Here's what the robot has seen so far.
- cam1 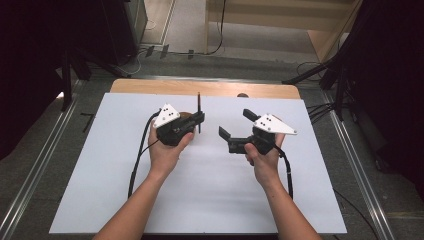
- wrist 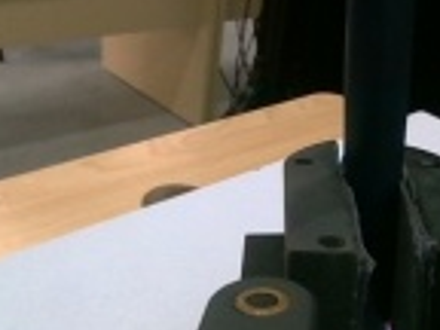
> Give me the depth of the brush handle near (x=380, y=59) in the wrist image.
3.6 inches
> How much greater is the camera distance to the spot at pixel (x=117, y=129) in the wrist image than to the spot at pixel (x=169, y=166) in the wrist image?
59.5 inches
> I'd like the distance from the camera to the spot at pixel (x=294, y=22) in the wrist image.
57.1 inches
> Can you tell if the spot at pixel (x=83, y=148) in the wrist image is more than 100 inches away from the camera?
no
